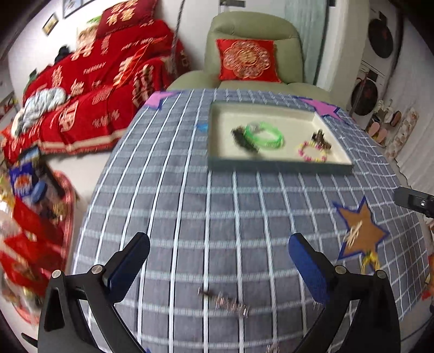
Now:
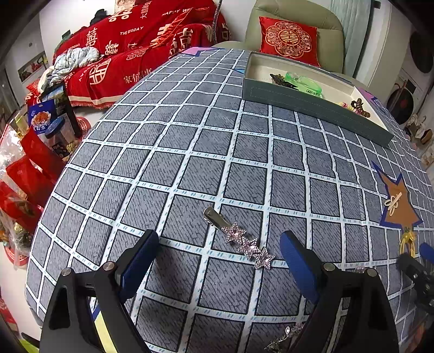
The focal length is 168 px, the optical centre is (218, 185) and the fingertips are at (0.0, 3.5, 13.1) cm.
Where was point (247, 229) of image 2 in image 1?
[229, 294]
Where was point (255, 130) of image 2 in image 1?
[223, 209]
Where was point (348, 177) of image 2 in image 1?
[306, 232]
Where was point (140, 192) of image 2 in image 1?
[149, 282]
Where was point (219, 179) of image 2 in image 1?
[203, 263]
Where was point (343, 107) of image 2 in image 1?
[301, 158]
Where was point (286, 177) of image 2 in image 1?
[252, 251]
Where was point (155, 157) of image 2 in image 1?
[151, 250]
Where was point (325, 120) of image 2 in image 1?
[286, 172]
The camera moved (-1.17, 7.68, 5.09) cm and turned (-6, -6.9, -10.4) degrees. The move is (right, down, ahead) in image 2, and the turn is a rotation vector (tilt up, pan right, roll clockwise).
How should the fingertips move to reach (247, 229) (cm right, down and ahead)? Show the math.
Match in image 1: (229, 294)
Lens distortion: too large to triangulate
Estimated depth ≈ 12.2 cm
Right of the camera = (x - centre x) × depth / focal length = (247 - 218) × 12.2 / 168 = 2.1 cm
Down from the camera = (y - centre y) × depth / focal length = (229 - 185) × 12.2 / 168 = 3.2 cm
Offset = (right, down, depth) - fingertips = (2.1, 3.2, 12.2) - (0.0, 3.5, 13.1) = (2.1, -0.3, -0.9) cm
Between the fingers? maybe
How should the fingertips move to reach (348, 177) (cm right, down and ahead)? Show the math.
Match in image 1: (306, 232)
Lens distortion: too large to triangulate
Estimated depth ≈ 15.2 cm
Right of the camera ≈ 15.1 cm
Down from the camera ≈ -0.9 cm
Offset = (right, down, depth) - fingertips = (15.1, -0.9, 15.2) - (0.0, 3.5, 13.1) = (15.1, -4.4, 2.1) cm
Between the fingers? no
